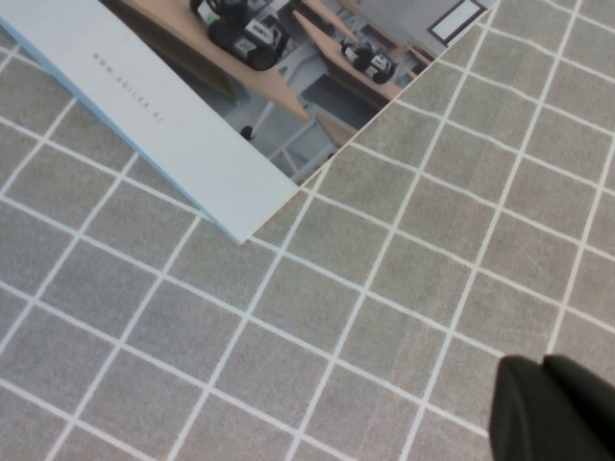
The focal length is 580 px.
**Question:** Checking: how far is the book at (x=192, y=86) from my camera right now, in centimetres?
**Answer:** About 32.6 cm from the camera.

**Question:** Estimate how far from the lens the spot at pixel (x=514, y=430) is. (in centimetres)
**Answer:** Around 10.1 cm.

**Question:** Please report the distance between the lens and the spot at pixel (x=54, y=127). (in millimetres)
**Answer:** Approximately 311 mm.

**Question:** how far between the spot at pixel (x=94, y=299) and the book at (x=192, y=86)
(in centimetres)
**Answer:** About 12.9 cm.

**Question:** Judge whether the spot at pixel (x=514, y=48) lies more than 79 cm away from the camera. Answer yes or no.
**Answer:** no

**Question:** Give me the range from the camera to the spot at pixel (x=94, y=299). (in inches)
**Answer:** 11.1 in, roughly.

